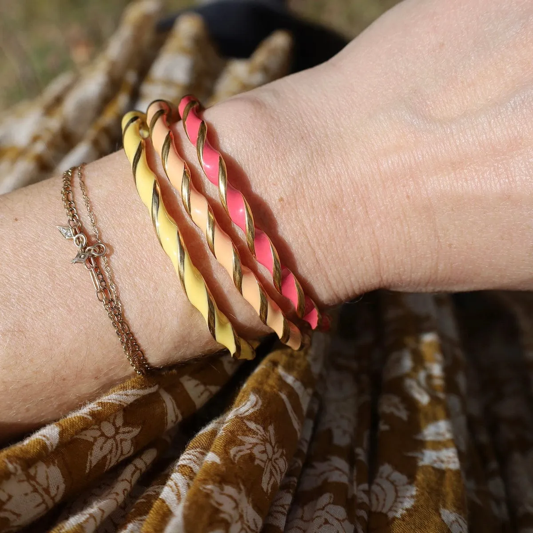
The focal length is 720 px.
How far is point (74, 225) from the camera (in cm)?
16.6
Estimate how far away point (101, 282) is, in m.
0.164
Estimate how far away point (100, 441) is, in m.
0.159
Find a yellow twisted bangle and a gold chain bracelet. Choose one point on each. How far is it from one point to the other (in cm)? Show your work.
Yellow twisted bangle: at (175, 239), depth ≈ 16.0 cm
Gold chain bracelet: at (95, 270), depth ≈ 16.4 cm
Offset in the image plane ≈ 2.0 cm
Depth offset = 16.4 - 16.0 = 0.4 cm
Total distance = sqrt(offset in the image plane^2 + depth offset^2) = sqrt(2.0^2 + 0.4^2) = 2.0 cm
